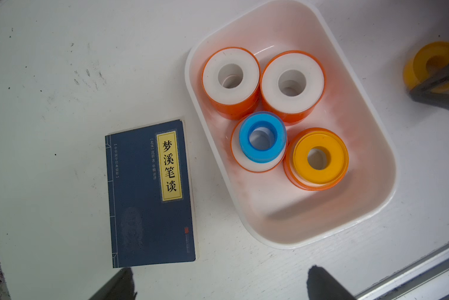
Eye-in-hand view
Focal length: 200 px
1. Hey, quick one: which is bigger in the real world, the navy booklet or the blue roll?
navy booklet
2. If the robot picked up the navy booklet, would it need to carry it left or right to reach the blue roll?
right
